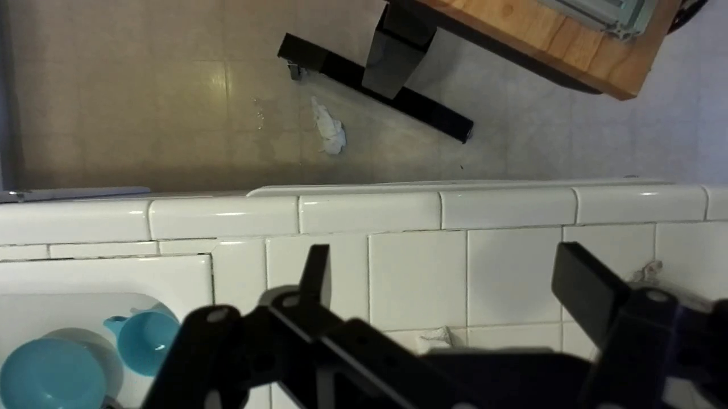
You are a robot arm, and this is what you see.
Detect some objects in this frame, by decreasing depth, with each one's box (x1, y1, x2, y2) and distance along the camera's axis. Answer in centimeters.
- crumpled white paper: [311, 97, 346, 155], 145.5 cm
- black metal stand: [278, 4, 473, 143], 77.4 cm
- blue bowl: [0, 338, 106, 409], 62.2 cm
- blue cup: [104, 307, 180, 376], 61.5 cm
- wooden table: [404, 0, 680, 100], 54.3 cm
- white cloth: [416, 327, 452, 354], 46.9 cm

